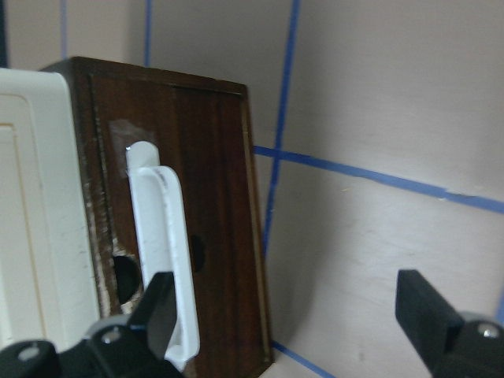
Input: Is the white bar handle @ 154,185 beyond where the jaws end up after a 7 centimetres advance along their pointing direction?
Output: Yep
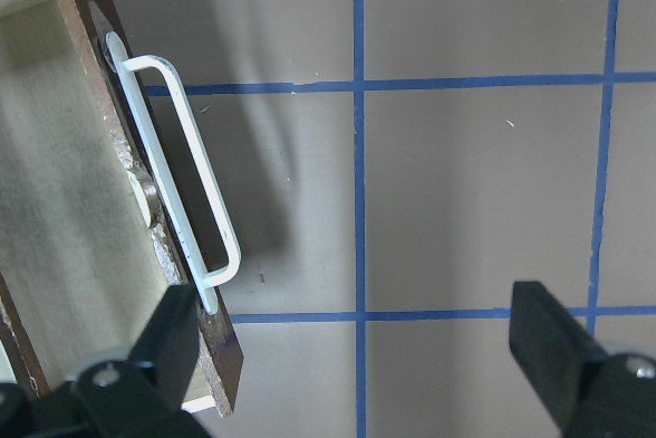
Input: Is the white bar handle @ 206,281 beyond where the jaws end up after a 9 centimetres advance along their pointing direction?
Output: Yep
